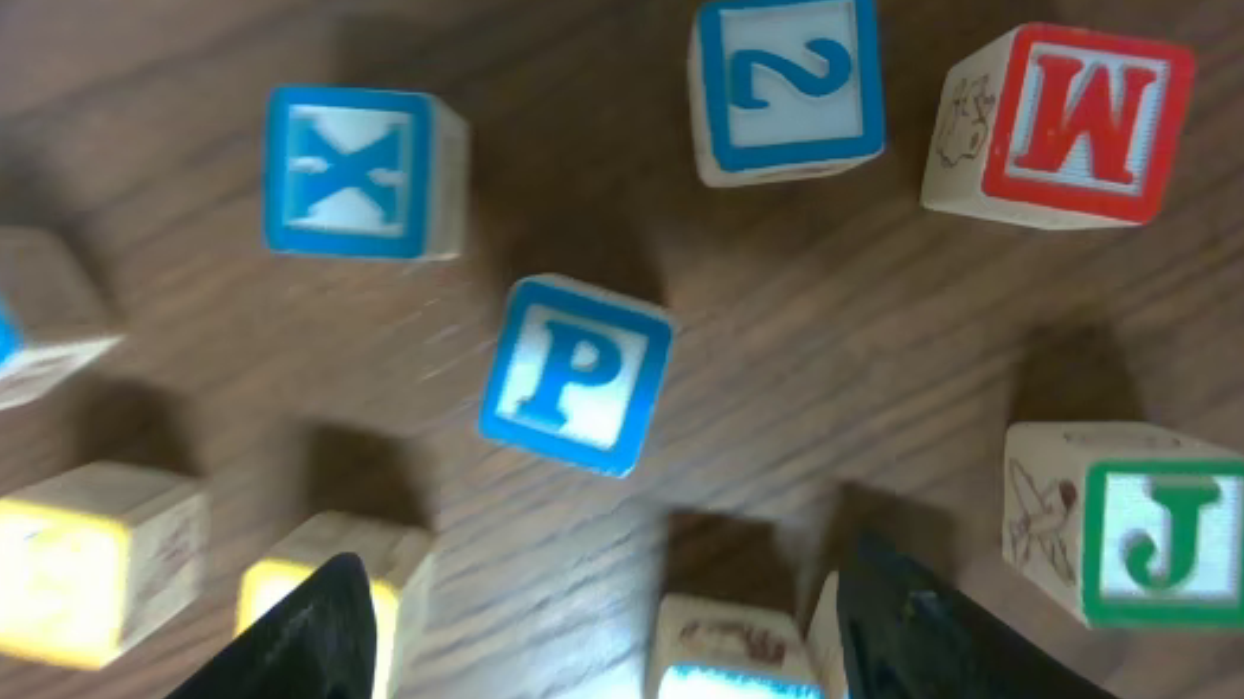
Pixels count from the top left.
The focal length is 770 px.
A straight line from the red-lettered wooden cube at (1062, 100) to the blue cube at (584, 347) would be 9 cm long.
Measured across, the blue cube at (584, 347) comes to 3 cm.
